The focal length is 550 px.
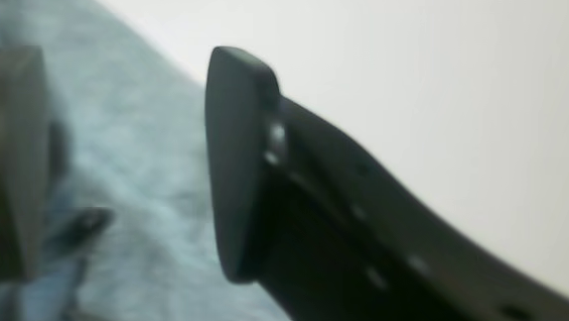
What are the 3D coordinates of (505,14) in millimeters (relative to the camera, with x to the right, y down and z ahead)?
(117, -81, 331)

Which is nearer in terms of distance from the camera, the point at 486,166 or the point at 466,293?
the point at 466,293

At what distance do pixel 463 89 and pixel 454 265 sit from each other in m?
0.266

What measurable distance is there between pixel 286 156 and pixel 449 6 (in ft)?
0.839

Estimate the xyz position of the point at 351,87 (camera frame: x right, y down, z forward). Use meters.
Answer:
(0.031, -0.036, 0.282)

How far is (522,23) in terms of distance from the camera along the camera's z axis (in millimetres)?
338

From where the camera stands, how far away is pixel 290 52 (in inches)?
10.41

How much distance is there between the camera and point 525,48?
13.35 inches

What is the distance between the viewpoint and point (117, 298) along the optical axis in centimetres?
21.4

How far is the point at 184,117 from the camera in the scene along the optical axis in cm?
22.9

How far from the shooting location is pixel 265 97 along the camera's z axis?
8.9cm

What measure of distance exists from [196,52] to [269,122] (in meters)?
0.161

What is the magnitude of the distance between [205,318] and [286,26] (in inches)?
5.34

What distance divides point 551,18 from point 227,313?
9.91 inches

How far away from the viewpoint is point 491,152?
32.8cm

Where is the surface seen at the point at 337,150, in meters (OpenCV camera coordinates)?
(0.007, -0.002, 0.085)

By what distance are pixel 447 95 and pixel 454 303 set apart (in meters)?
0.265

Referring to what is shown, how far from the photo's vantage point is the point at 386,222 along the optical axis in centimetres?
7.2

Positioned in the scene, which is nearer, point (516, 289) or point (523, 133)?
point (516, 289)

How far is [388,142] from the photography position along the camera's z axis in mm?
293

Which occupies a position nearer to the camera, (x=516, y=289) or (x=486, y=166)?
(x=516, y=289)
